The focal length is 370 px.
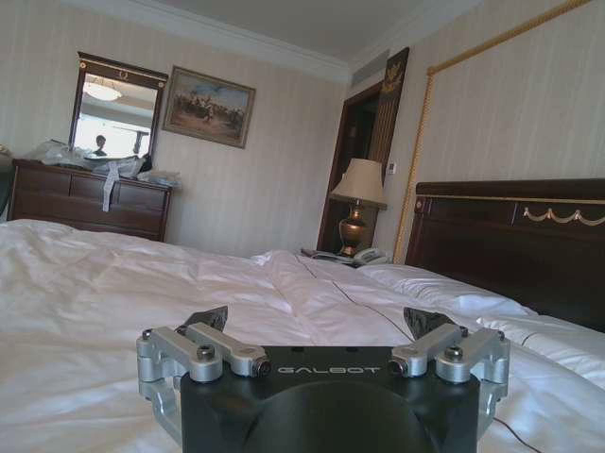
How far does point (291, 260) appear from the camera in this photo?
5.294 feet

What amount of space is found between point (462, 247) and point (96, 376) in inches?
71.83

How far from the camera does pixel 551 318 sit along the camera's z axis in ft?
4.29

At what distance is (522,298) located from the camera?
5.161 ft

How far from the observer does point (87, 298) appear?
0.83 metres

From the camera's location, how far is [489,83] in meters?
2.00

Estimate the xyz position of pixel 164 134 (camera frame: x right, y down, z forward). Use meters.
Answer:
(-1.293, -0.907, 3.559)

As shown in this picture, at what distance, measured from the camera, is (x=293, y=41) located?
370.5 centimetres

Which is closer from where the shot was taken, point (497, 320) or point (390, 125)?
point (497, 320)

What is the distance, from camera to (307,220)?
4.07 metres

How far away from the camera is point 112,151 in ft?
11.15

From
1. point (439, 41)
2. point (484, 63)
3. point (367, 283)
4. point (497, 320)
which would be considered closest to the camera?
point (497, 320)

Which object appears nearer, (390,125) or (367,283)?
(367,283)

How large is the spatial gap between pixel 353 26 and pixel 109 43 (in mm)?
2202

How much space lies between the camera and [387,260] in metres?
2.47

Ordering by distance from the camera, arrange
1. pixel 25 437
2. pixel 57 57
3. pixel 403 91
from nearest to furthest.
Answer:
1. pixel 25 437
2. pixel 403 91
3. pixel 57 57

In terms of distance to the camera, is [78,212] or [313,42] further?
[313,42]

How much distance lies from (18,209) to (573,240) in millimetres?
3551

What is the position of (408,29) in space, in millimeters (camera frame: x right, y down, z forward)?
(878, -1581, 2922)

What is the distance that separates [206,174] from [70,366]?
129.58 inches

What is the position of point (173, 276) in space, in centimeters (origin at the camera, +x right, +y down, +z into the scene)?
(-41.2, 15.8, 122.3)

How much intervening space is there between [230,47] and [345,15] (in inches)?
47.87

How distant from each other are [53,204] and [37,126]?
863 millimetres
